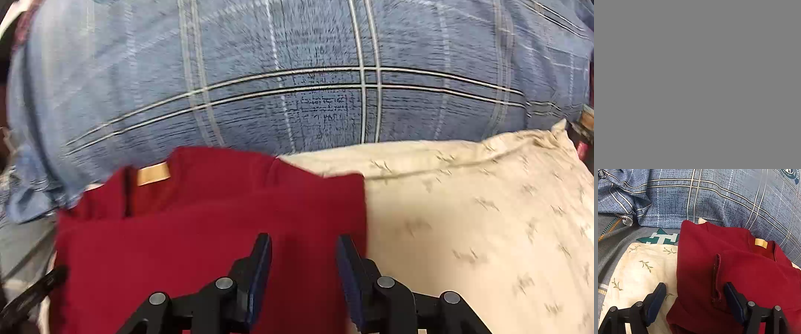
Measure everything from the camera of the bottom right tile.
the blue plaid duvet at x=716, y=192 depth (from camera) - 174 mm
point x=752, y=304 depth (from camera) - 66 mm
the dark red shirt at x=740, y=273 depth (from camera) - 132 mm
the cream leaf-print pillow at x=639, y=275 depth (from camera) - 115 mm
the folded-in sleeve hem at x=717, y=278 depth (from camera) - 111 mm
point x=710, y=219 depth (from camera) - 214 mm
